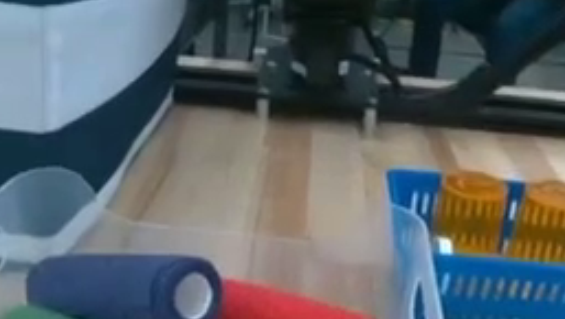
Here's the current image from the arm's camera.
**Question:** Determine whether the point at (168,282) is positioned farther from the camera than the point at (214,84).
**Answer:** No.

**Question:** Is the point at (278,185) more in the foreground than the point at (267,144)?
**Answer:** Yes.

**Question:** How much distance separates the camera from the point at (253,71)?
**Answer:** Around 874 millimeters.

